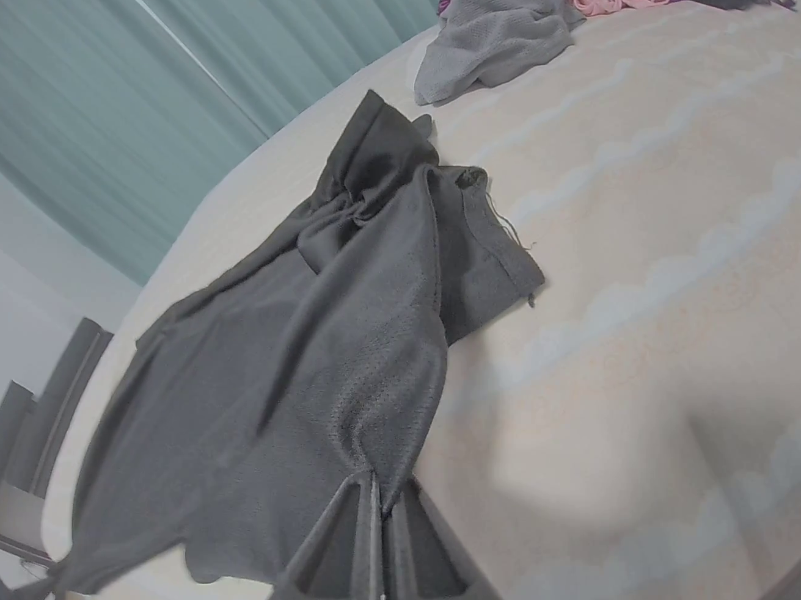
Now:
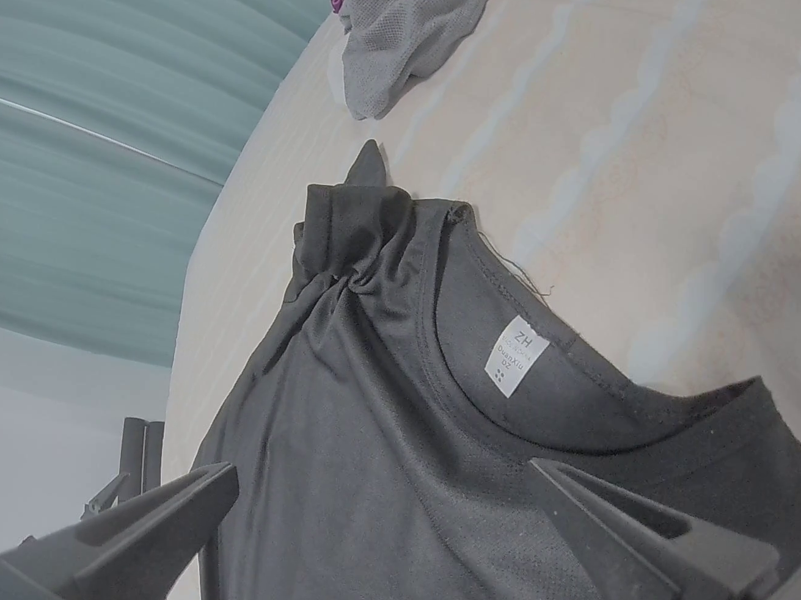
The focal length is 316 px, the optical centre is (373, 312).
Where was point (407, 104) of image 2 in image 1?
[466, 99]
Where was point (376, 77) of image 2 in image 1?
[448, 68]
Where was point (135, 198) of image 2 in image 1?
[184, 115]
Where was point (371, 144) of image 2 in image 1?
[426, 117]
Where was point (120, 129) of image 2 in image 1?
[200, 46]
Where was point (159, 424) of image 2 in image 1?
[109, 335]
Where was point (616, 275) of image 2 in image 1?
[595, 244]
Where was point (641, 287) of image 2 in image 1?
[616, 257]
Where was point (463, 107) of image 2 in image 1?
[511, 110]
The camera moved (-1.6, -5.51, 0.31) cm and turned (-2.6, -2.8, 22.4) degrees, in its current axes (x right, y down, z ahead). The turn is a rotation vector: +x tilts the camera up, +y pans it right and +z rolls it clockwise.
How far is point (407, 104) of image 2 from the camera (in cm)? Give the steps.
In image 1: (466, 99)
Lens distortion: too large to triangulate
Estimated depth ≈ 25.6 cm
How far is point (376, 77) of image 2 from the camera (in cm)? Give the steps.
In image 1: (448, 68)
Lens distortion: too large to triangulate
Estimated depth ≈ 25.2 cm
